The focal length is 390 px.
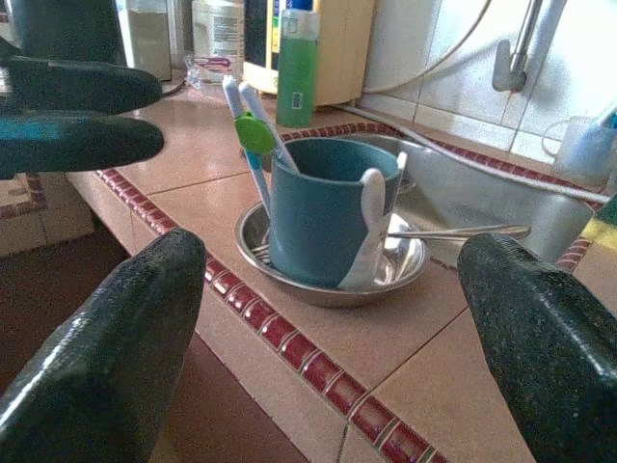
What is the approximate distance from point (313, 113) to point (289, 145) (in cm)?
48.8

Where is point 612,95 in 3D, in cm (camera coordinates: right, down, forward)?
(41.4, -17.8, 52.3)

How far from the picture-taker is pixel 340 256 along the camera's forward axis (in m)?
0.228

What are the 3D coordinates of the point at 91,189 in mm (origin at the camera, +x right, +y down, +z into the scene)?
(-256, -44, 461)

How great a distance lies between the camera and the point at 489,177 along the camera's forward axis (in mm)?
582

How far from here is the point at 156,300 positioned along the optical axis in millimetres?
69

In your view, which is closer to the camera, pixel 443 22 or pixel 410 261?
pixel 410 261

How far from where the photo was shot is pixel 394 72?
747 millimetres

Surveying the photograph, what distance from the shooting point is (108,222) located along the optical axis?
436 millimetres

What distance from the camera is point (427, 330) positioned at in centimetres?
24.8

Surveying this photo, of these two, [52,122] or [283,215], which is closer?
[52,122]

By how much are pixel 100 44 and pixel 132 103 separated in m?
0.479

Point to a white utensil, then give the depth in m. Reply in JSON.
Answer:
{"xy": [372, 198], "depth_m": 0.207}

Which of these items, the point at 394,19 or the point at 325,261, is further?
the point at 394,19

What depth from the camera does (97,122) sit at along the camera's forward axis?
16.9cm

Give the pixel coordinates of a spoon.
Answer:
(462,231)

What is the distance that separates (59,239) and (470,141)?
68.9cm

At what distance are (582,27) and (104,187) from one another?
643 millimetres

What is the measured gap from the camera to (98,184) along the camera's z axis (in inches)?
16.85
